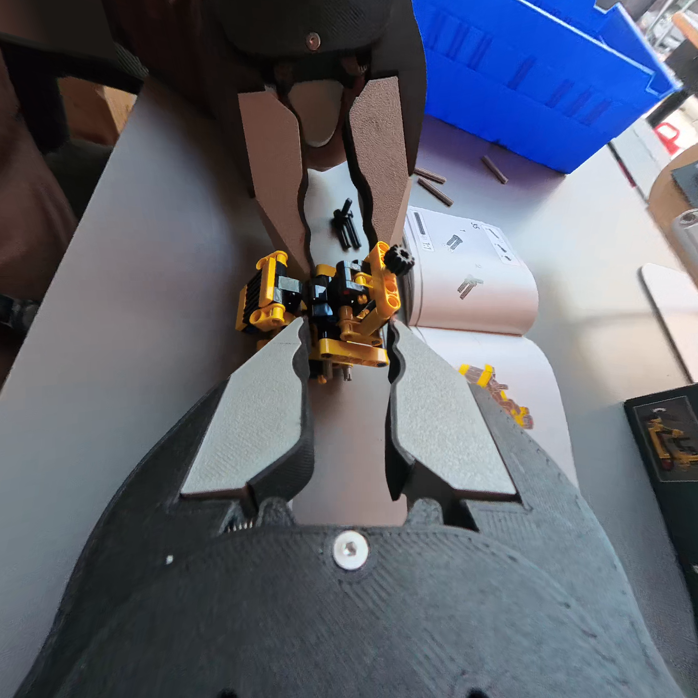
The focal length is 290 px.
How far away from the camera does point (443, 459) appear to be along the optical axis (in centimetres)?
7.0

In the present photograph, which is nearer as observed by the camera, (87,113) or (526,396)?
(526,396)

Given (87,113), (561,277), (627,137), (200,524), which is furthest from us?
(87,113)

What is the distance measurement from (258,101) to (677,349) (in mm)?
403

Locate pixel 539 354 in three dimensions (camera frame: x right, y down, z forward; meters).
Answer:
(0.137, 0.004, 0.211)

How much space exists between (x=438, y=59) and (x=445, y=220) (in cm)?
17.3

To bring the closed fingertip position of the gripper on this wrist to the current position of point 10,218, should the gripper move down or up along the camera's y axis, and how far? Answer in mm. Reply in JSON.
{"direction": "up", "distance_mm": 72}

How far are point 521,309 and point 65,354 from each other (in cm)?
27.7

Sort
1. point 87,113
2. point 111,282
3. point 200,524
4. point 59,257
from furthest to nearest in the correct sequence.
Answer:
1. point 87,113
2. point 59,257
3. point 111,282
4. point 200,524

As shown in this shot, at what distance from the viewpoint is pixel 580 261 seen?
29.8 cm

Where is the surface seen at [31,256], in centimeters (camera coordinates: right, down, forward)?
(-21.9, -6.4, 20.2)

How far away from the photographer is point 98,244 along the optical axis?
6.52 inches

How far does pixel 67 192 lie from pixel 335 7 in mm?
327

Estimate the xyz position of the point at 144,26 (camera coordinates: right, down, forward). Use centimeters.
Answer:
(-14.2, -22.4, 20.3)

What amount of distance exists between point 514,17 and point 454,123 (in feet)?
0.296

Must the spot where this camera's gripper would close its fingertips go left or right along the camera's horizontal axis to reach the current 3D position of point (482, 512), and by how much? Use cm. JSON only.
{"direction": "right", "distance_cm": 2.7}

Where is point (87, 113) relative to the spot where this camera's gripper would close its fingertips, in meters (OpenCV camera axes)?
(-0.693, -0.612, 0.625)

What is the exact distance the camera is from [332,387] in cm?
17.1

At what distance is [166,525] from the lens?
0.186 feet

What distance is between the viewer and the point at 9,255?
0.188m

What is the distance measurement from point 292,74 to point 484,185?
0.249 m

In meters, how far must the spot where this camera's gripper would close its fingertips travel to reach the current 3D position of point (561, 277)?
0.245

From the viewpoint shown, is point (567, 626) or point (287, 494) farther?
point (287, 494)

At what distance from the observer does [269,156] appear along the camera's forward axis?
134 mm

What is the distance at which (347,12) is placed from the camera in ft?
0.390

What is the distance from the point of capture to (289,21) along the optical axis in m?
0.118
